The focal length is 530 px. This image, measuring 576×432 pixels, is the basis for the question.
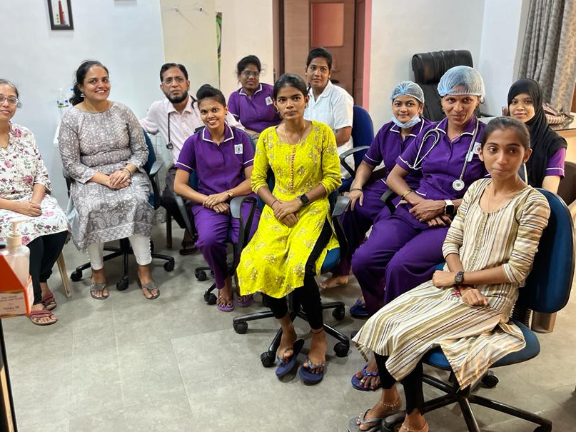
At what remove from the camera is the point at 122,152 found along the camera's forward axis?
10.8ft

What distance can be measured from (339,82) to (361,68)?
0.35 metres

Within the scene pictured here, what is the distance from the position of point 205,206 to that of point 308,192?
693mm

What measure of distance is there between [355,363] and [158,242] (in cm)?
201

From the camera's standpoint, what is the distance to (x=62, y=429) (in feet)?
6.87

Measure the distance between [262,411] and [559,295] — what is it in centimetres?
120

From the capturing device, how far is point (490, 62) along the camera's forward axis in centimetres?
515

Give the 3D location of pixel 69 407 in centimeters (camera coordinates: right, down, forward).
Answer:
(-92, 80, 222)

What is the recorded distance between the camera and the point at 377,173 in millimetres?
3035

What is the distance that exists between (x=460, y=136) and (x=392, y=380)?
3.59 ft

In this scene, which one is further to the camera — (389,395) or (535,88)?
(535,88)

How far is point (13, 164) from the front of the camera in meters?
2.88

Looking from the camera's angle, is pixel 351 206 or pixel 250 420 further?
pixel 351 206

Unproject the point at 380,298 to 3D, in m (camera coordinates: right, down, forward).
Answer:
(0.44, 0.39, 2.56)

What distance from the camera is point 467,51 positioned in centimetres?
503

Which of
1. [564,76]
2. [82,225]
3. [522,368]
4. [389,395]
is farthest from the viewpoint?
[564,76]

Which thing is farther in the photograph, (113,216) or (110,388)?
(113,216)

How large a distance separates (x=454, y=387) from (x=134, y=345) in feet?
4.99

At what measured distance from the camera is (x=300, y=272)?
230 cm

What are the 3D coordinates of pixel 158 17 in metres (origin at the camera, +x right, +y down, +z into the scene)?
(-1.02, -1.57, 4.08)

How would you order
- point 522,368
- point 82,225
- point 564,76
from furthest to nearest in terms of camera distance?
point 564,76
point 82,225
point 522,368

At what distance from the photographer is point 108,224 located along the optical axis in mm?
3113

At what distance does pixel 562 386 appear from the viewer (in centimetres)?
234
